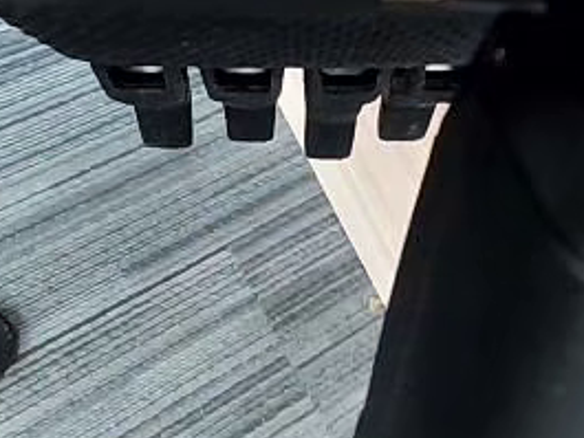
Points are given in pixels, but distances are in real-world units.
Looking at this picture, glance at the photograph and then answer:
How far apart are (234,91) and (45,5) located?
5.8 cm

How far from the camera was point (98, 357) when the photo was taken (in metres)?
0.58

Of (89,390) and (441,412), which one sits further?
(89,390)

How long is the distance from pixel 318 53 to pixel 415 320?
3.4 cm

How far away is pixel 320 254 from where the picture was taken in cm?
67.4

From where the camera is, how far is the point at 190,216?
63.0cm

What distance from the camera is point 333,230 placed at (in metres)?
0.69

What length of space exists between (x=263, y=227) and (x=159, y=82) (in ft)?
1.79

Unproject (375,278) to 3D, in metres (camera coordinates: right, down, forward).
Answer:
(0.086, 0.061, 0.674)

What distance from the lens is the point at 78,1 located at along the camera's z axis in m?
0.06

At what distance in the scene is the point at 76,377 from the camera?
56.7 centimetres

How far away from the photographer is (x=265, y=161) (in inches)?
26.31

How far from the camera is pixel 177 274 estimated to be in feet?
2.02

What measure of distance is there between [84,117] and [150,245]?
13.1 cm

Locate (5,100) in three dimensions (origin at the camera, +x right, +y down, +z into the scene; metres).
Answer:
(-0.252, -0.104, 0.586)

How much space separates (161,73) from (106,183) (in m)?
0.52

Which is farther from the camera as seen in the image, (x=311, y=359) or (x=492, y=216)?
(x=311, y=359)

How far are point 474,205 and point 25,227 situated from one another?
1.888 ft

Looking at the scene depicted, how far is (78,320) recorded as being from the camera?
57.6cm

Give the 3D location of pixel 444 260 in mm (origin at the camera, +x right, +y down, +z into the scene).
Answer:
(13, 4, 56)
